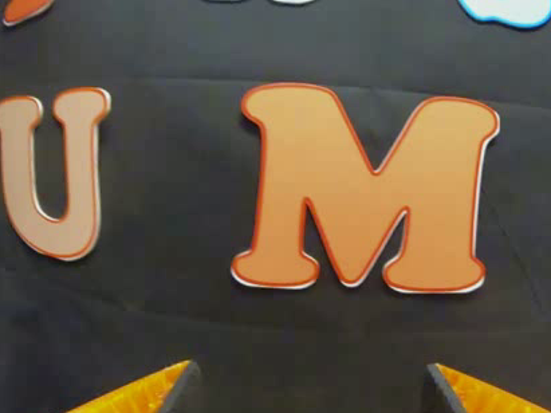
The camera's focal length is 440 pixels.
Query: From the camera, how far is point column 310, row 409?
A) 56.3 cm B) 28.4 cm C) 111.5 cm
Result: A) 56.3 cm
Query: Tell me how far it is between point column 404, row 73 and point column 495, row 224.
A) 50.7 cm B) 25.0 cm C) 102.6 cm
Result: B) 25.0 cm
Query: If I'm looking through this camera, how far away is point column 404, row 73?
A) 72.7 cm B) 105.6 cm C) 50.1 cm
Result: C) 50.1 cm
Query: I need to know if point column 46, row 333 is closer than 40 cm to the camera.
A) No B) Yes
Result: A) No
